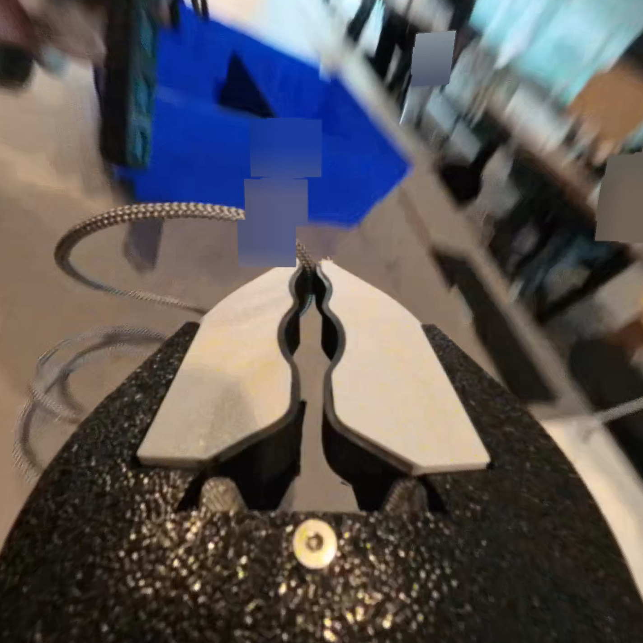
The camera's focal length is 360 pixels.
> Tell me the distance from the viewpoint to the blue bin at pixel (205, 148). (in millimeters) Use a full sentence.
The camera sees the blue bin at pixel (205, 148) at a depth of 273 mm.
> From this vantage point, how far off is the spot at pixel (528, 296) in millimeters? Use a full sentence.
Seen from the camera, the spot at pixel (528, 296) lies at a depth of 2533 mm.
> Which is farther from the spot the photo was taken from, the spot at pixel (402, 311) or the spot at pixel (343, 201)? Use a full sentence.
Between the spot at pixel (343, 201) and the spot at pixel (402, 311), the one that lies farther from the camera is the spot at pixel (343, 201).
